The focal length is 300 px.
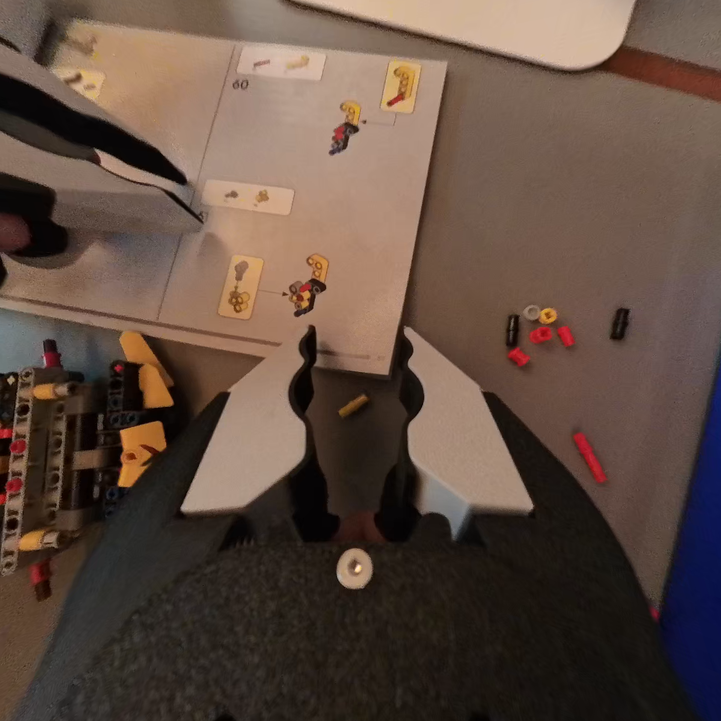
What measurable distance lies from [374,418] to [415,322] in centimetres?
5.5

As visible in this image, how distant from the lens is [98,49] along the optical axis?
0.631 feet

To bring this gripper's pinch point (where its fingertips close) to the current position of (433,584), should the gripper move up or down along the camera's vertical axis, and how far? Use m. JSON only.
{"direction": "down", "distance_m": 0.050}

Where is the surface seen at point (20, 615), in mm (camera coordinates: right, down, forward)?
(-167, 125, 148)

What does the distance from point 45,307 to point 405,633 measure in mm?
234

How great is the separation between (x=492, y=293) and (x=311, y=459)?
13.5 cm

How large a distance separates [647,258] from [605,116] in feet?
0.286

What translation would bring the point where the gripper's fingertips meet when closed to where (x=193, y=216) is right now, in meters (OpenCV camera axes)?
(-0.087, -0.061, 0.008)

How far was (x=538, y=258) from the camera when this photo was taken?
164 mm

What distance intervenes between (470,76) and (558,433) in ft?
0.693

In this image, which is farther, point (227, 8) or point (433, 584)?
point (227, 8)

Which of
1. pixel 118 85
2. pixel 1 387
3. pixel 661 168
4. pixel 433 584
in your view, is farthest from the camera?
pixel 118 85

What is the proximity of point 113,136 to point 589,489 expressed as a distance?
283 mm

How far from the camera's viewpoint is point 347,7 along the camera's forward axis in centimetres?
18.9

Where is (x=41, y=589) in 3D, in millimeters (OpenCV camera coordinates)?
(-140, 101, 133)

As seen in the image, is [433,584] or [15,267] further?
[15,267]

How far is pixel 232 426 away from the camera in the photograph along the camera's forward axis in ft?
0.267

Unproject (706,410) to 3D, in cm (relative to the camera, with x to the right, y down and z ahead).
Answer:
(17.0, 2.5, 14.9)

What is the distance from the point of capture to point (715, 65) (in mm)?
175

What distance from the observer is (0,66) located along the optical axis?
114 mm

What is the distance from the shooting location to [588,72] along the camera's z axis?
0.585 ft

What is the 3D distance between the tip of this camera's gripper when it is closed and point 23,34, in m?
0.266

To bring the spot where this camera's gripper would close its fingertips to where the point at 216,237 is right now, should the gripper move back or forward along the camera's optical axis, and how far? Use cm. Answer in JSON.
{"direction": "forward", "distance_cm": 1.9}

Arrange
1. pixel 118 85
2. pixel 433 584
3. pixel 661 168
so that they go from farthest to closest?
pixel 118 85 > pixel 661 168 > pixel 433 584

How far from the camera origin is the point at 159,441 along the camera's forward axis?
0.432ft

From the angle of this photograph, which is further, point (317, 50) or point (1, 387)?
point (317, 50)

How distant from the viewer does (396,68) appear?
0.182 m
